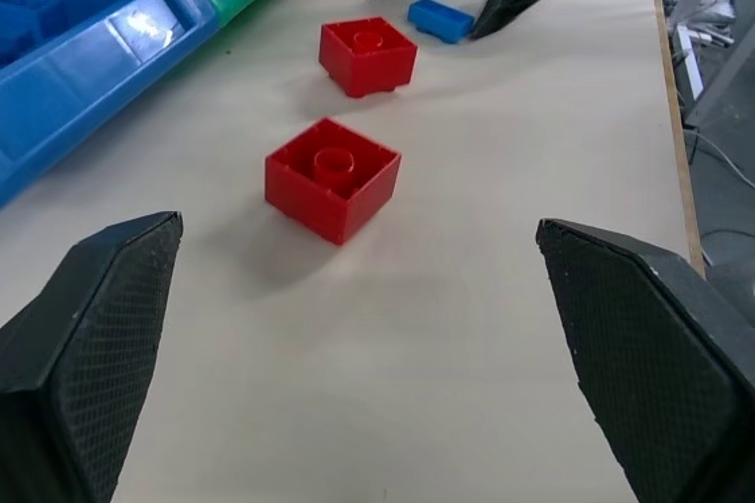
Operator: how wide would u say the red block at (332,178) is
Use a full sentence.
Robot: Width-wise, the red block at (332,178) comes in at 3.8 cm.
